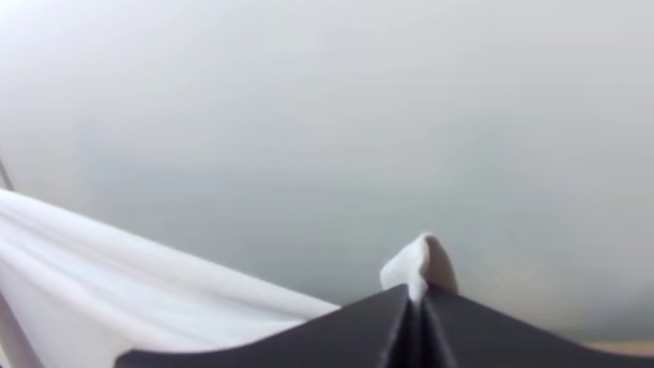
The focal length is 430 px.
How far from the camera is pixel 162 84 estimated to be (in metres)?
0.563

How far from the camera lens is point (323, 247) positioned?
0.618m

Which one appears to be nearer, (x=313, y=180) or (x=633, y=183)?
(x=633, y=183)

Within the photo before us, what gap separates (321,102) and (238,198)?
20.7 centimetres

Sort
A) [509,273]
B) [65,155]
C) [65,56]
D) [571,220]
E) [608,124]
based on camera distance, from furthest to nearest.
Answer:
[65,155] → [65,56] → [509,273] → [571,220] → [608,124]

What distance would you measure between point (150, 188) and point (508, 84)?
56.0 centimetres

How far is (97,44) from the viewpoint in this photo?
56.8 centimetres

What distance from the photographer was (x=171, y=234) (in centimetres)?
71.7

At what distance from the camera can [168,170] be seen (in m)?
0.642

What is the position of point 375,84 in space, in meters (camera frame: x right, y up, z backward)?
(0.052, 0.111, -0.470)

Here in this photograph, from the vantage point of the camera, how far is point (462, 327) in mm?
63

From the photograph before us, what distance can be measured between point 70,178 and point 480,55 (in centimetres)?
76.2

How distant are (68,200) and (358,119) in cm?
66.7

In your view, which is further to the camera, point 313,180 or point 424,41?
point 313,180

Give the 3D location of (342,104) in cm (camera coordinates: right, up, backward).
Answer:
(1.7, 9.2, -49.5)

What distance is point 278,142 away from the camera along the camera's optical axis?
0.550 meters

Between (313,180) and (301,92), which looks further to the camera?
(313,180)

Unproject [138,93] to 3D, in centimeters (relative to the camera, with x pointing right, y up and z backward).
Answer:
(-28.4, 13.0, -58.5)

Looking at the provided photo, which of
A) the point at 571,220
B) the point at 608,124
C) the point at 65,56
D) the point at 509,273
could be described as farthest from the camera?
the point at 65,56

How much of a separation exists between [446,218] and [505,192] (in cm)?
8.4

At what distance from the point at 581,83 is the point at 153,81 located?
54.8cm

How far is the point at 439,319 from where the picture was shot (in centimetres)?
6.7

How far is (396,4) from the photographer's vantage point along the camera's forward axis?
0.417m
